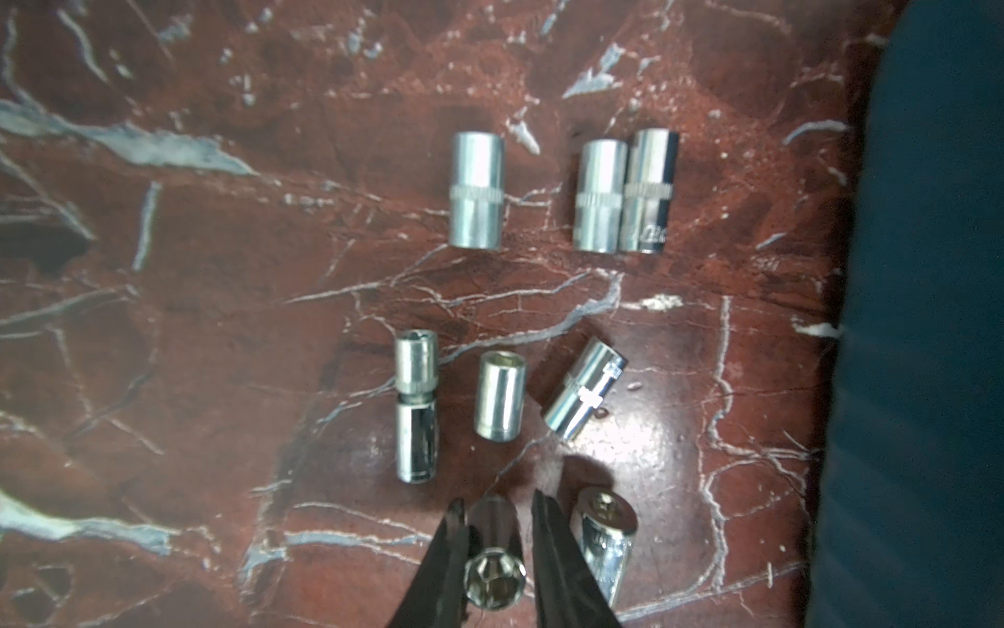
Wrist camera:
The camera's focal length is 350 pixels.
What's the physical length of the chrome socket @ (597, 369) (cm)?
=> 2.5 cm.
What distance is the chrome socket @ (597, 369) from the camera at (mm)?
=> 90 mm.
